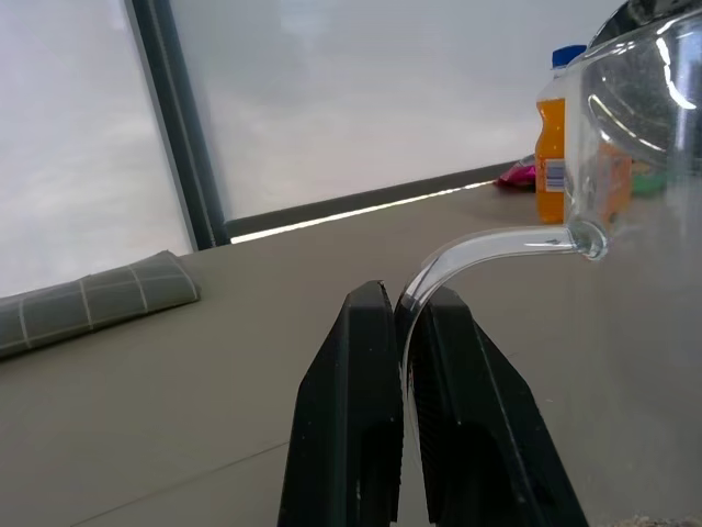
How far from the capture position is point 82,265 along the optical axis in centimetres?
65.2

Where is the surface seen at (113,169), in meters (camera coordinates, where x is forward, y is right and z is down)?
(0.654, -0.363, -0.144)

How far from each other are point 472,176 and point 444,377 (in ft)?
2.759

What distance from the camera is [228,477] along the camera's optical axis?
6.59 inches

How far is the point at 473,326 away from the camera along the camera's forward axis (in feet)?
0.244

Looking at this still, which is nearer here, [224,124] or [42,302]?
[42,302]

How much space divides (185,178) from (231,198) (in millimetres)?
77

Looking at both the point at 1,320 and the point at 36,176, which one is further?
the point at 36,176

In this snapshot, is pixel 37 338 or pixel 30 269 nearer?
pixel 37 338

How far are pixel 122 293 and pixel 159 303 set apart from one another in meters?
0.029

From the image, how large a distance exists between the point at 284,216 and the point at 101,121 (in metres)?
0.307

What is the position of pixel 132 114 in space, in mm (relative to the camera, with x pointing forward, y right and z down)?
(653, -334, -228)

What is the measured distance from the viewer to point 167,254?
442mm

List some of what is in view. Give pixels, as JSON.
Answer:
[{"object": "orange drink bottle", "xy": [558, 126]}]

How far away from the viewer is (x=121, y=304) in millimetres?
334

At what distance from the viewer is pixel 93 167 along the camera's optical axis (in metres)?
0.642

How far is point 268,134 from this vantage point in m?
0.720

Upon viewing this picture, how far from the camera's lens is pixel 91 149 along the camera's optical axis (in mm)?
637
